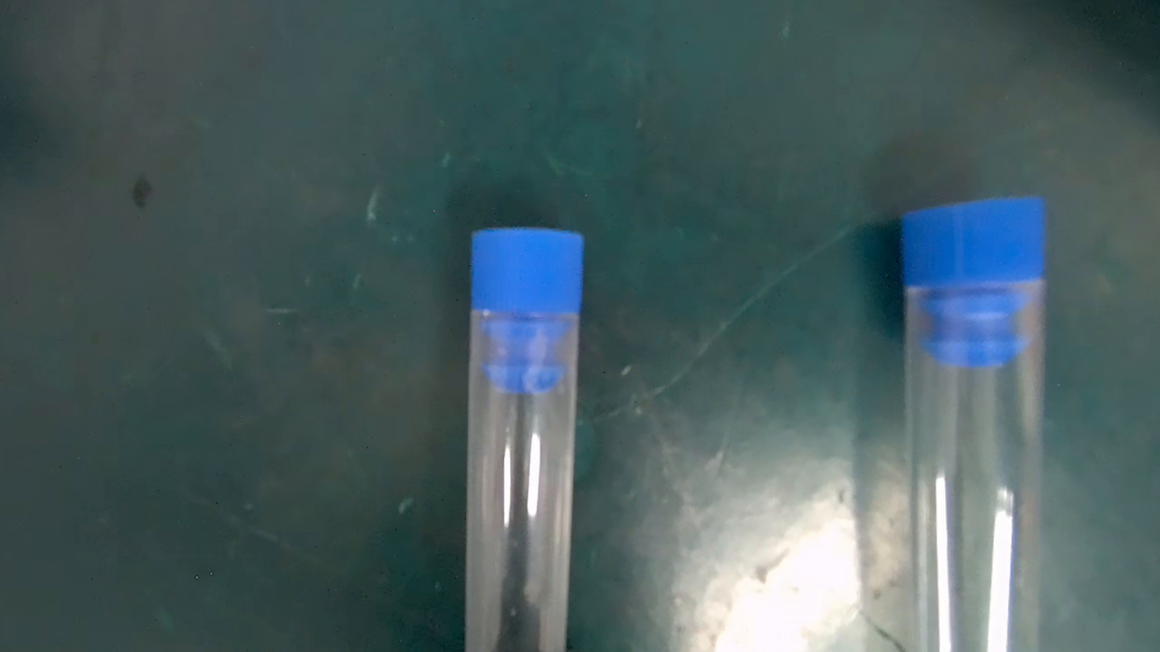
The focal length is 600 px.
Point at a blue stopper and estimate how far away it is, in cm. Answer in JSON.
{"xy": [529, 265], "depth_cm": 7.7}
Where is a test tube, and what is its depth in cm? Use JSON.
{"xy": [971, 247], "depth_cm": 7.4}
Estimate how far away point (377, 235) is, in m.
0.087
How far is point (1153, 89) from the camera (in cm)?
8.1
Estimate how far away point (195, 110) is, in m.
0.086
